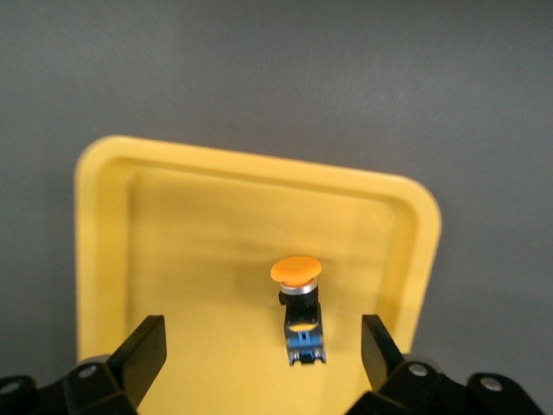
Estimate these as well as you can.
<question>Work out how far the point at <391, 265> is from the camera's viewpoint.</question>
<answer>roughly 265 mm</answer>
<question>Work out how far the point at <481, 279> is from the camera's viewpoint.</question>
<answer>roughly 268 mm</answer>
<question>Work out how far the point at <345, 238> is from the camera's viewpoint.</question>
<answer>roughly 268 mm</answer>
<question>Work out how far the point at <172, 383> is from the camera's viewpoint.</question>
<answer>roughly 316 mm</answer>
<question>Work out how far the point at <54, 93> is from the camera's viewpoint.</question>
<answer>roughly 266 mm</answer>
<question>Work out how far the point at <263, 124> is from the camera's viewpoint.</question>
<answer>roughly 256 mm</answer>
